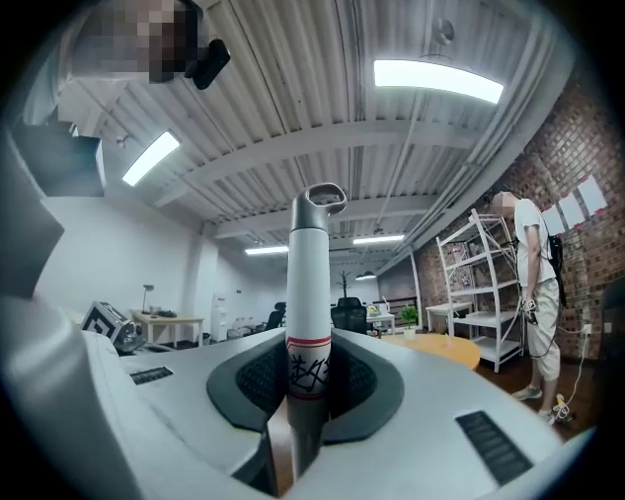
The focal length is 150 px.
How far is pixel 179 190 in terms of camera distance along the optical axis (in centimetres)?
274.9

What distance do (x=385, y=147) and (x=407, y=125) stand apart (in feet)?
2.46

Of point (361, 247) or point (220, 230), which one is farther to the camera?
point (361, 247)

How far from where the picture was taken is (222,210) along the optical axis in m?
4.43

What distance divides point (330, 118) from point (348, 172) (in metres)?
1.43

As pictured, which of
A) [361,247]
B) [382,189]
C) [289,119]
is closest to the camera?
[289,119]

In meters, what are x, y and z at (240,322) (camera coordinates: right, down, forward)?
(-3.535, 3.563, 6.530)

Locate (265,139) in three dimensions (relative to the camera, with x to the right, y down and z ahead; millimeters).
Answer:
(-897, -2102, 2427)

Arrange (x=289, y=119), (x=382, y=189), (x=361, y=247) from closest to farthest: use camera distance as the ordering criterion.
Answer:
(x=289, y=119) < (x=382, y=189) < (x=361, y=247)

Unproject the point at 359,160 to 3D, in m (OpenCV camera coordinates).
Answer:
(1.065, -2.010, 3.019)

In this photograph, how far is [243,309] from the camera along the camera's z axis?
6.96m

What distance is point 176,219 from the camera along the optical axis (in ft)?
12.87

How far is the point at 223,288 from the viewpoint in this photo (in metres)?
5.93

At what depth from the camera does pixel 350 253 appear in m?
7.93

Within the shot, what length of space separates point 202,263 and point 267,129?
4.81 m

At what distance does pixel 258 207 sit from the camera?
4532mm

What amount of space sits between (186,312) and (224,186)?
4.40m

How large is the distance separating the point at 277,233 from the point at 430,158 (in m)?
5.89

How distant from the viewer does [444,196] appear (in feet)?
9.92

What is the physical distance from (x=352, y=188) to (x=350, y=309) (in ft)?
10.17

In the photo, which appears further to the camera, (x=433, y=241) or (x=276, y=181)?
(x=433, y=241)

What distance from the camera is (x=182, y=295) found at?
4.02 m
